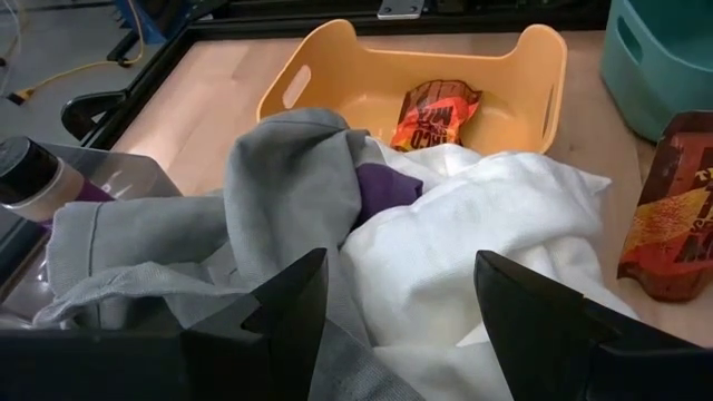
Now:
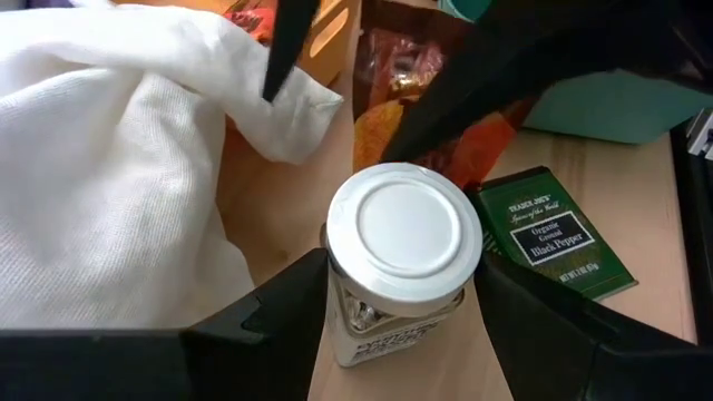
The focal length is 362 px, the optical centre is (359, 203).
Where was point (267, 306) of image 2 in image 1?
on the gripper
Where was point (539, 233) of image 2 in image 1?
out of view
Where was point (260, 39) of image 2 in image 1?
[459, 129]
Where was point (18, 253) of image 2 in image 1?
out of view
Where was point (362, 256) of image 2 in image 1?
out of view
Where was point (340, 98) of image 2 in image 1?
[609, 181]
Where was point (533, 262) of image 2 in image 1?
out of view
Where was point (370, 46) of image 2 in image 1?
[679, 143]
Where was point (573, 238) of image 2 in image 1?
out of view
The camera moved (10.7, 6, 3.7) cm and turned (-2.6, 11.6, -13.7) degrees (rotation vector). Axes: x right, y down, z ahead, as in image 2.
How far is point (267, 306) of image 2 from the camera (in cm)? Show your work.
Same point in image 1: it moves with the camera, so can't triangulate
Depth by eye ≈ 6.8 cm
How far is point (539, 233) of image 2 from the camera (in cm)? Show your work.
Same point in image 1: out of view, so can't triangulate
Depth by eye ≈ 19.7 cm
